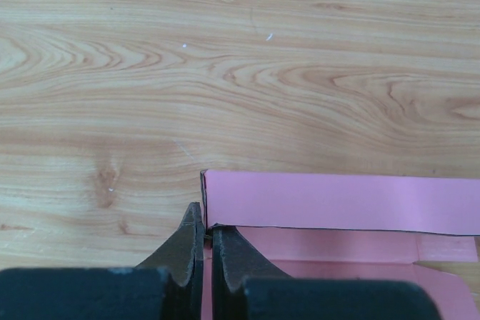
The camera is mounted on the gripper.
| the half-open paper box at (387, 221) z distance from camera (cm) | 11 |
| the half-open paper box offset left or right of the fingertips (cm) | 6 to the right |
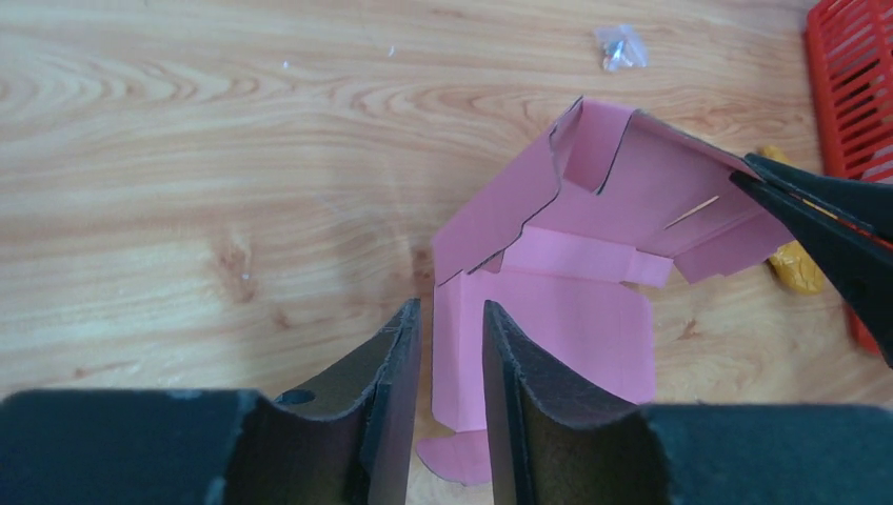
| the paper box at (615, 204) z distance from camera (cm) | 23 |
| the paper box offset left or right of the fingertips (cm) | 8 to the right |
